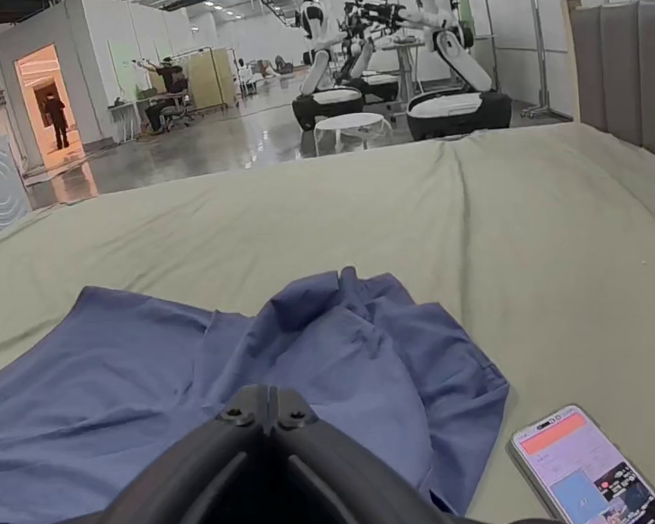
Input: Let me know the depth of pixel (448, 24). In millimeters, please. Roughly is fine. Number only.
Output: 2108
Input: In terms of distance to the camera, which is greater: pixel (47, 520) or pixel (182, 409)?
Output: pixel (182, 409)
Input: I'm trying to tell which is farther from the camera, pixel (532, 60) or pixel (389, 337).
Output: pixel (532, 60)
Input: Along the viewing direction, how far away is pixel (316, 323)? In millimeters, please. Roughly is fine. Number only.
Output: 409
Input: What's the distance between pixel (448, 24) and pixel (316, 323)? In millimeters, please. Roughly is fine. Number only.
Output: 2402
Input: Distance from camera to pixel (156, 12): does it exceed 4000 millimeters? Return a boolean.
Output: true
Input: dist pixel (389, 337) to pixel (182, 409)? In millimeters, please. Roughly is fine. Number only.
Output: 204
